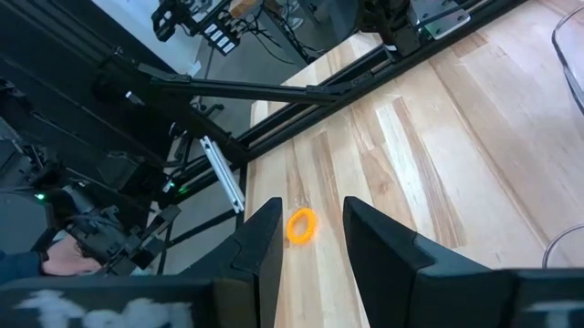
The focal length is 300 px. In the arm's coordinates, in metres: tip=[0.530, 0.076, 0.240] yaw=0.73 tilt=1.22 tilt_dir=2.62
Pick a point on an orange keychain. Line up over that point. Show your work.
Orange keychain: at (305, 212)
Where the gripper would land: below the picture
Offset right in the picture ≈ -0.173 m
Offset up in the picture ≈ 0.180 m
Picture right, in the arm's axes = (cos(yaw), sin(yaw)) = (cos(0.73), sin(0.73)) = (0.745, 0.667)
Picture up, in the arm's axes = (-sin(yaw), cos(yaw)) = (-0.667, 0.745)
Move = offset right × picture right + offset up × picture up = -0.173 × (0.745, 0.667) + 0.180 × (-0.667, 0.745) = (-0.249, 0.019) m
Goal = tip + move = (0.530, 0.076) + (-0.249, 0.019) = (0.281, 0.095) m
Distance to move = √((-0.249)² + 0.019²) = 0.250 m
Lined up already (within 0.02 m)? 0.250 ≥ 0.02, so no
